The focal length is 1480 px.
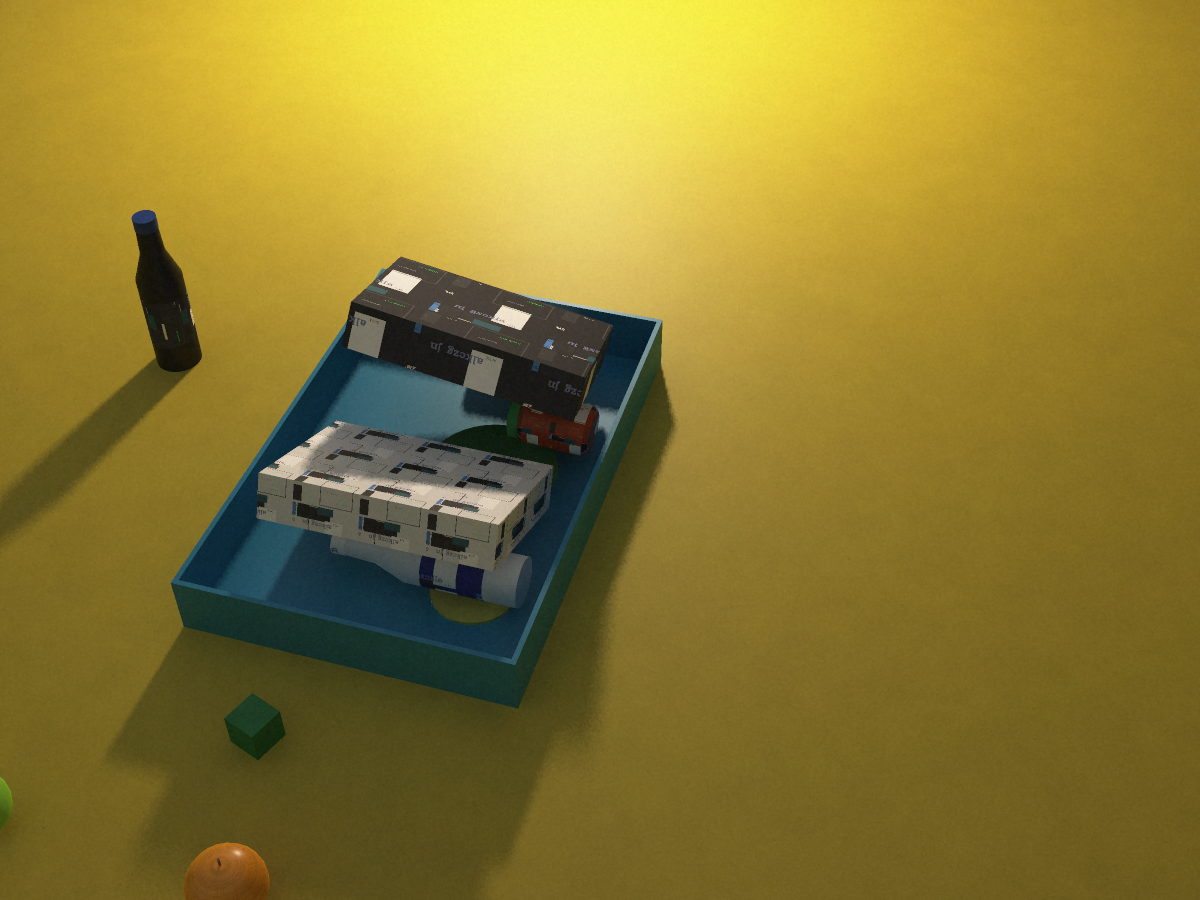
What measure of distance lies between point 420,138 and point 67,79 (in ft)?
2.15

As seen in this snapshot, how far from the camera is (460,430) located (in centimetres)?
191.4

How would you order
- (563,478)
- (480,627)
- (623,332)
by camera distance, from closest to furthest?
(480,627)
(563,478)
(623,332)

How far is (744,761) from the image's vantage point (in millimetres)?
1550

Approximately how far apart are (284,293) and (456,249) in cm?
26.2

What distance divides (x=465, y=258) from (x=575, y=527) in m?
0.64

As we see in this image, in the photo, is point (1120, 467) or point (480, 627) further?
point (1120, 467)

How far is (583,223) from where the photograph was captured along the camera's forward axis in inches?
88.73

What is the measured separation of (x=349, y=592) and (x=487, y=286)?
45.1 cm

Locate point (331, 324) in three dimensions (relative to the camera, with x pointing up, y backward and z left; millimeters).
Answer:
(176, -2077, 376)

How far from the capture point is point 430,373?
1.77 metres

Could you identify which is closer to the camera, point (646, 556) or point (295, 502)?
point (295, 502)

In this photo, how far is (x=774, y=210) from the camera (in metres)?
2.28

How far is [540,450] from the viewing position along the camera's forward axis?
73.42 inches

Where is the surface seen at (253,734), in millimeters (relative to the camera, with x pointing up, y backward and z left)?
(-292, -1526, 356)

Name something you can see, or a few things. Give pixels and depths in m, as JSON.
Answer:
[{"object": "box", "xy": [406, 494], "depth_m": 1.633}, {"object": "block", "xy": [255, 726], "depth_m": 1.533}]

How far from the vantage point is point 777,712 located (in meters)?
1.59

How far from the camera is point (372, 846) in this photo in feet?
4.85
